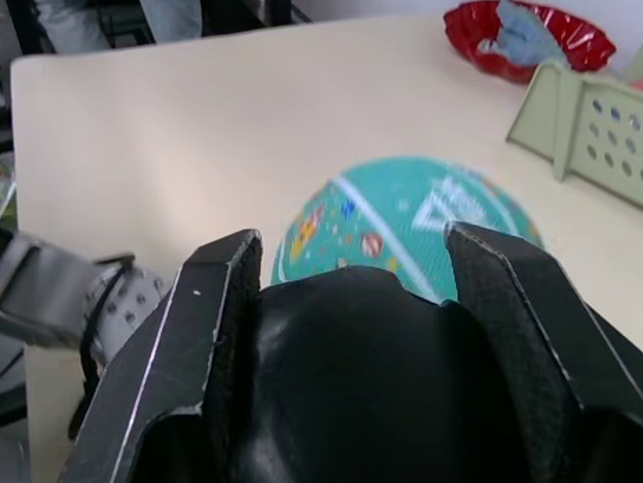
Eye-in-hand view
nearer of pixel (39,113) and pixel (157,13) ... pixel (39,113)
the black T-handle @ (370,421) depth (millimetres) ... 67
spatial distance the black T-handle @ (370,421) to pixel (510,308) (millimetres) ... 24
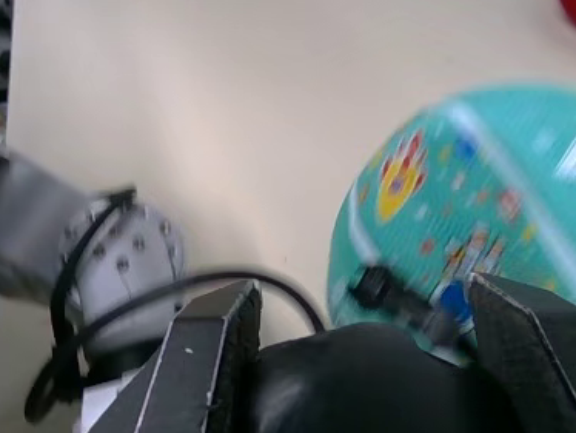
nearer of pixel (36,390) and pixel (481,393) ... pixel (481,393)
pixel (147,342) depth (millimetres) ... 247
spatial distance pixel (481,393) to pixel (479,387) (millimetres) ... 1
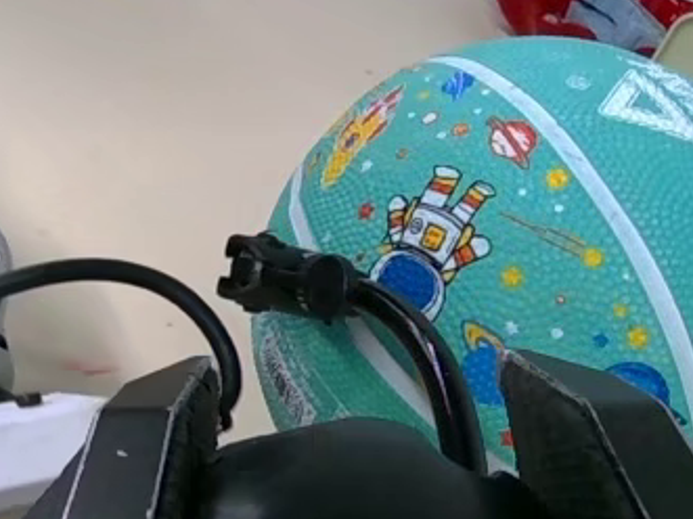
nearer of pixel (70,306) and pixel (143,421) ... pixel (143,421)
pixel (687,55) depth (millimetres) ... 505
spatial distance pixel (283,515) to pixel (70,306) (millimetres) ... 282
